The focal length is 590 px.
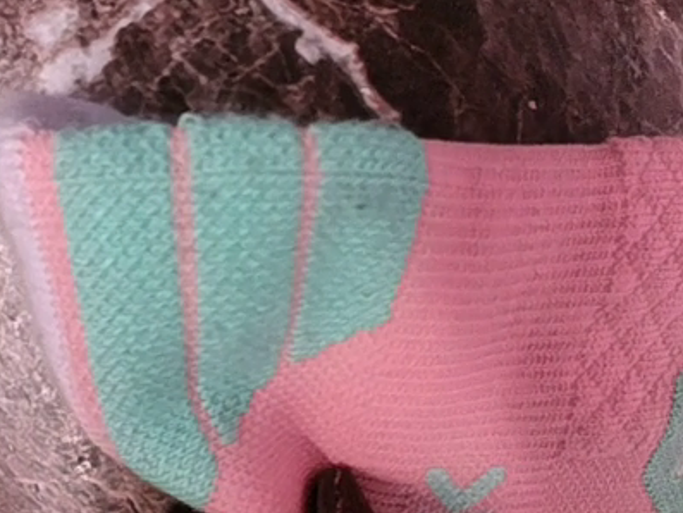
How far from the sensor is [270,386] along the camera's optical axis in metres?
0.076

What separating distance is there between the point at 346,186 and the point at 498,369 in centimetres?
3.6

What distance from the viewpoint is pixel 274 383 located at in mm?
77

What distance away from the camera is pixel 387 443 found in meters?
0.082

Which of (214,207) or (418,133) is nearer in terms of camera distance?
(214,207)

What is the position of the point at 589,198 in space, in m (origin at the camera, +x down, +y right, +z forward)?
(-0.008, 0.036, 0.081)

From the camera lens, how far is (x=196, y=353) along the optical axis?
7.0 centimetres

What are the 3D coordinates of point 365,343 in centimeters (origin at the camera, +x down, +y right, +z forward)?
(1.1, 0.3, 7.8)

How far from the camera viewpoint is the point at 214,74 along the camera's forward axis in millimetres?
88

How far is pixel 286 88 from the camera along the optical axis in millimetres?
90

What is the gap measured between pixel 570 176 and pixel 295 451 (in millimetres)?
54

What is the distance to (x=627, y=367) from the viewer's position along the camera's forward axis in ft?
0.286

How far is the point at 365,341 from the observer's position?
0.255ft

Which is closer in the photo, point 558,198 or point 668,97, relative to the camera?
point 558,198

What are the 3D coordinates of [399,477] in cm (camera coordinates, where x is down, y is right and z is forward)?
(3.3, 0.9, 8.4)

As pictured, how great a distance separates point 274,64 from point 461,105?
0.103ft

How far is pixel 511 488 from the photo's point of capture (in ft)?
0.289

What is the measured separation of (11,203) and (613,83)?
0.100 meters
